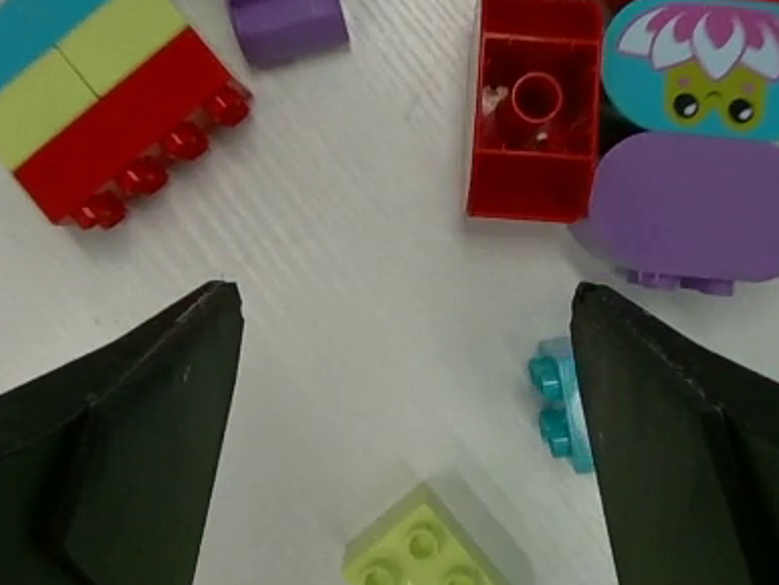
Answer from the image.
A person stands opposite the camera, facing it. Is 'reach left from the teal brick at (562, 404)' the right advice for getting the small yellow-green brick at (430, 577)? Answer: No.
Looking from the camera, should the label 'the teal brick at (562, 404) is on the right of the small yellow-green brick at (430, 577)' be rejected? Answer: No.
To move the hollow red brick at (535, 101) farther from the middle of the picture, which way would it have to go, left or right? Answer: Right.
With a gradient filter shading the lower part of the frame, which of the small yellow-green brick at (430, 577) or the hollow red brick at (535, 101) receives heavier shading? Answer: The small yellow-green brick.
